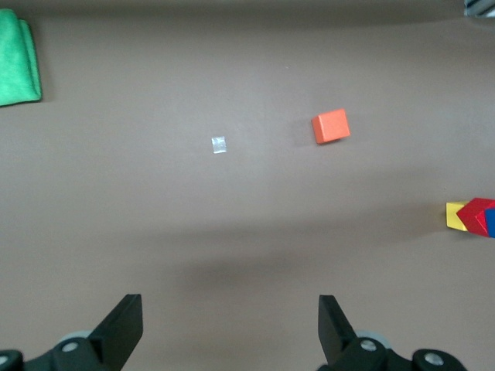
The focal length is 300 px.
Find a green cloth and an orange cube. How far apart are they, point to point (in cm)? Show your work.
Green cloth: at (16, 58), depth: about 53.6 cm
Orange cube: at (331, 126), depth: about 53.6 cm
Difference across the image: about 57.9 cm
Depth difference = 53.6 - 53.6 = 0.0 cm
Total distance = sqrt(difference across the image^2 + depth difference^2) = sqrt(57.9^2 + 0.0^2) = 57.9 cm
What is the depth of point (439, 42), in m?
0.58
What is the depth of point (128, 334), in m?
0.13
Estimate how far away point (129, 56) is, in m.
0.56
